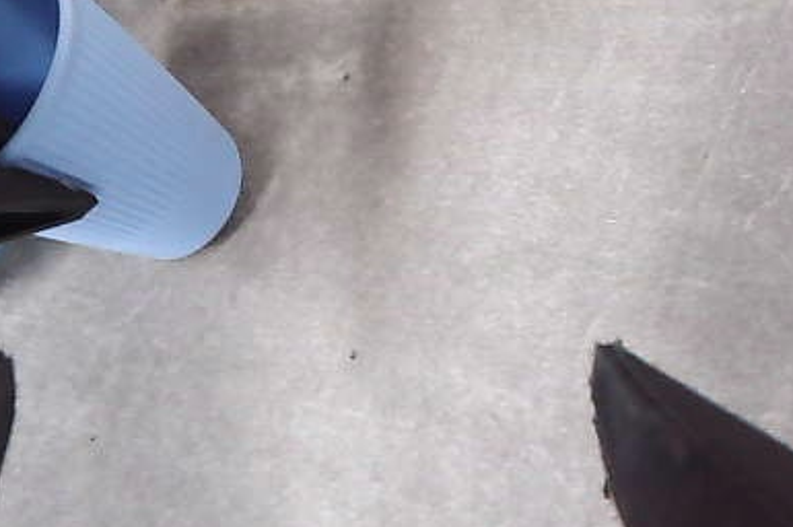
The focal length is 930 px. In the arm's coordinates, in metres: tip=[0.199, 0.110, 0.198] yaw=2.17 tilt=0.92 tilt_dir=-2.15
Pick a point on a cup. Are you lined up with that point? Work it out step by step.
Cup: pixel (124, 128)
Where the gripper would land if lowered vertically: (578, 507)
Gap right in the picture ≈ -0.090 m
Gap up in the picture ≈ 0.092 m
Picture right, in the arm's axes = (cos(yaw), sin(yaw)) = (cos(2.17), sin(2.17)) = (-0.564, 0.826)
Picture up, in the arm's axes = (-sin(yaw), cos(yaw)) = (-0.826, -0.564)
Move = gap right * picture right + gap up * picture up = -0.090 * (-0.564, 0.826) + 0.092 * (-0.826, -0.564) = (-0.025, -0.126) m
Target = tip + move = (0.199, 0.110) + (-0.025, -0.126) = (0.174, -0.016) m
Distance to move = sqrt((-0.025)^2 + (-0.126)^2) = 0.128 m
Lined up (within 0.02 m)? 0.128 >= 0.02, so no
